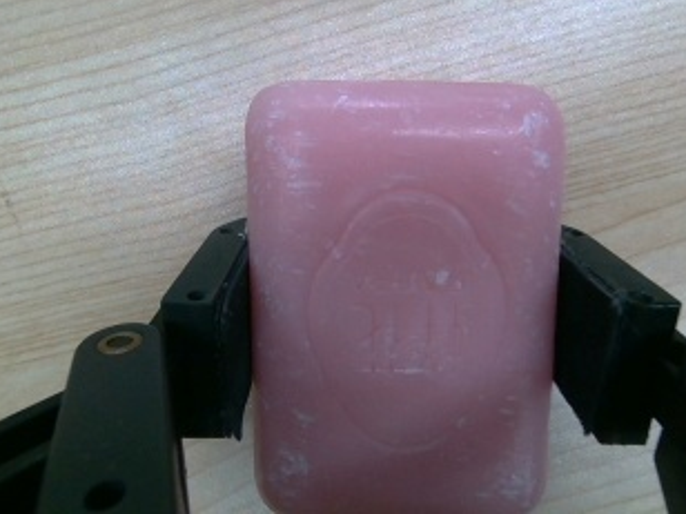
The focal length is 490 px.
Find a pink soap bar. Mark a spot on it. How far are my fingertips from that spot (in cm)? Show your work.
Where the fingertips would meet: at (386, 279), depth ≈ 11.4 cm
Pink soap bar: at (406, 170), depth ≈ 6.8 cm
Ahead = object depth - fingertip depth = 6.8 - 11.4 = -4.6 cm
Right of the fingertips ≈ -0.1 cm
Down from the fingertips ≈ -1.8 cm
Distance = sqrt(ahead^2 + right^2 + down^2) = sqrt((-4.6)^2 + (-0.1)^2 + (-1.8)^2) = 4.9 cm
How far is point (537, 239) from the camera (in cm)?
7.1
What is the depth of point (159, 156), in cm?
10.4
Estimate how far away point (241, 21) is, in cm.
10.0
